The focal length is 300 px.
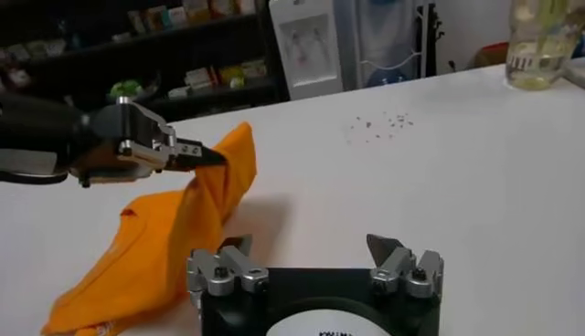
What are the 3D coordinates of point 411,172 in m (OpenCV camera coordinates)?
(0.159, 0.001, 0.415)

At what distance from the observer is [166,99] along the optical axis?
1.882 m

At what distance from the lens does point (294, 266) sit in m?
0.335

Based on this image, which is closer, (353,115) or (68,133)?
(68,133)

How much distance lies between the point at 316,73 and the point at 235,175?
1.373 m

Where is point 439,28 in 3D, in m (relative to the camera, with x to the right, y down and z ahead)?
(0.819, -0.814, 1.715)

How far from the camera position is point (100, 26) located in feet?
6.130

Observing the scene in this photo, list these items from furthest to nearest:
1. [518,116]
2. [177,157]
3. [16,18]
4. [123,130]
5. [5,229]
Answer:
[16,18]
[5,229]
[518,116]
[177,157]
[123,130]

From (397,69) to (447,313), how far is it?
1610 mm

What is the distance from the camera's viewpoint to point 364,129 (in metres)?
0.525

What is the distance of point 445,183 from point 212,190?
28.6 centimetres

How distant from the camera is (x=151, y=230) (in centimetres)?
41.5

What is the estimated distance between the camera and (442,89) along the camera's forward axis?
578 millimetres

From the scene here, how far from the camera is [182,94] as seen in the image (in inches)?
73.00

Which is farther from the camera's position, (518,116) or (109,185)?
(109,185)

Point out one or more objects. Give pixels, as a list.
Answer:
- orange T-shirt (165, 239)

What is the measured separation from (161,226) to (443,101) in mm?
509

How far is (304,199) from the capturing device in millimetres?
417
